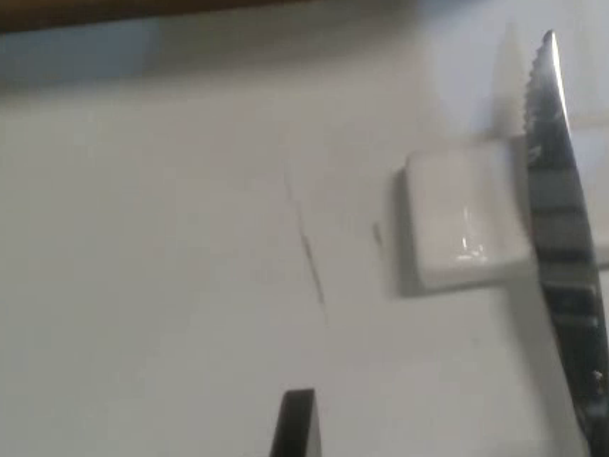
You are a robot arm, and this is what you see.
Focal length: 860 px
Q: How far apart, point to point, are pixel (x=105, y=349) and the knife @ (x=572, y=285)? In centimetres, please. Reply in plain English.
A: They're about 15.6 centimetres apart.
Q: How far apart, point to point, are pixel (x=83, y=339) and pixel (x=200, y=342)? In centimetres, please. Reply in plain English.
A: They're about 4.2 centimetres apart.
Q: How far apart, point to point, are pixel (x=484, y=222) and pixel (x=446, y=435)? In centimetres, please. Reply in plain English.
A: They're about 6.8 centimetres apart.
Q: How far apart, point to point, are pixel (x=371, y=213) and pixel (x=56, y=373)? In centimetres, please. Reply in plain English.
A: They're about 12.1 centimetres apart.
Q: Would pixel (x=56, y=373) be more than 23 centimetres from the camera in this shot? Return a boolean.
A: True
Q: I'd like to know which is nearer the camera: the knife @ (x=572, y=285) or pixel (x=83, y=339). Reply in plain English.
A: The knife @ (x=572, y=285).
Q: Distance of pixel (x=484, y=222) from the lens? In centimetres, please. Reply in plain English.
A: Its depth is about 26.2 centimetres.
